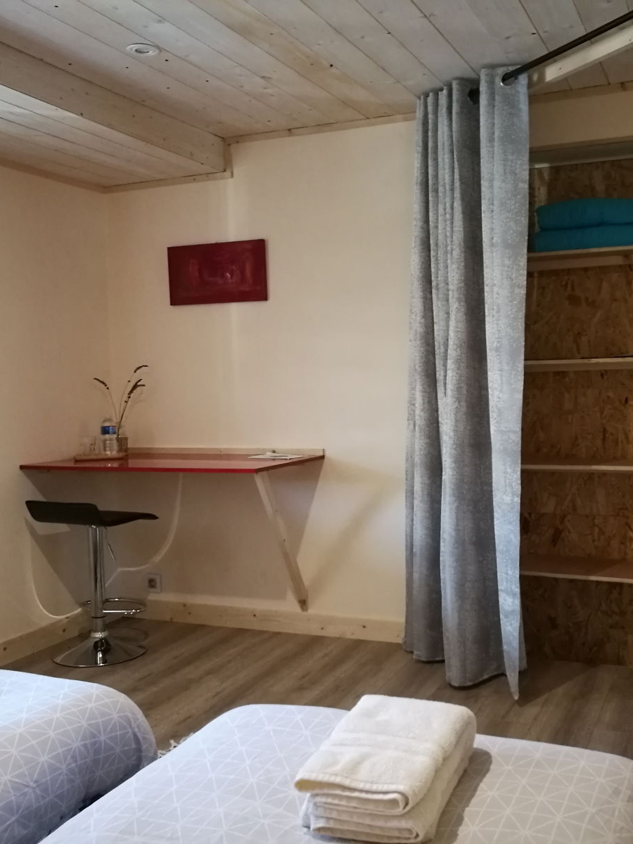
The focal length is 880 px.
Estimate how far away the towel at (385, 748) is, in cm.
141.2
